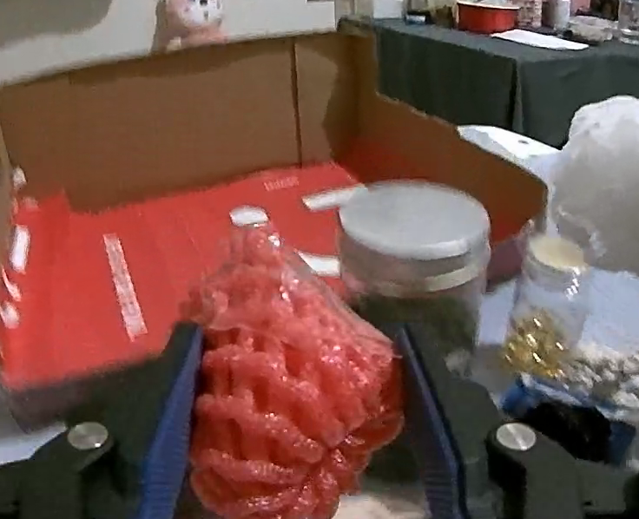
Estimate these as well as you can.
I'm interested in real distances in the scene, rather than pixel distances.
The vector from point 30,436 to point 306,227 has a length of 273 millimetres.
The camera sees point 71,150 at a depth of 433 millimetres.
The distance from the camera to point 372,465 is 235 millimetres.
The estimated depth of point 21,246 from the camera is 372 millimetres.
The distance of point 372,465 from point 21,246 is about 310 millimetres.
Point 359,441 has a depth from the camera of 107 millimetres.
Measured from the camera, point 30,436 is 249 millimetres away.
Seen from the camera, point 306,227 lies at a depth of 442 millimetres.
